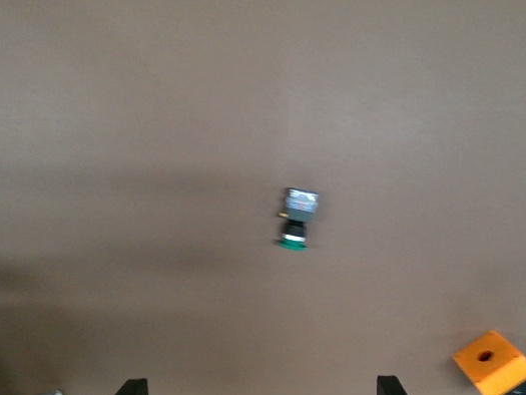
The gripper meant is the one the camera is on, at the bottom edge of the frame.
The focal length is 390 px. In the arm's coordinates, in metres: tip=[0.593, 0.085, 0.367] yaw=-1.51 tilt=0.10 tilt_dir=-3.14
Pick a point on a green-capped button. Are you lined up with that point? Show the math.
Green-capped button: at (297, 219)
Where the gripper would land: (279, 227)
Gap right in the picture ≈ 0.023 m
Gap up in the picture ≈ 0.015 m
Picture right, in the arm's axes = (cos(yaw), sin(yaw)) = (cos(-1.51), sin(-1.51)) = (0.061, -0.998)
Picture up, in the arm's axes = (-sin(yaw), cos(yaw)) = (0.998, 0.061)
Move = gap right · picture right + gap up · picture up = 0.023 · (0.061, -0.998) + 0.015 · (0.998, 0.061) = (0.016, -0.022) m
Target = tip + move = (0.593, 0.085) + (0.016, -0.022) = (0.609, 0.063) m
Distance to move = √(0.016² + (-0.022)²) = 0.027 m
Lined up (within 0.02 m)? 0.027 ≥ 0.02, so no
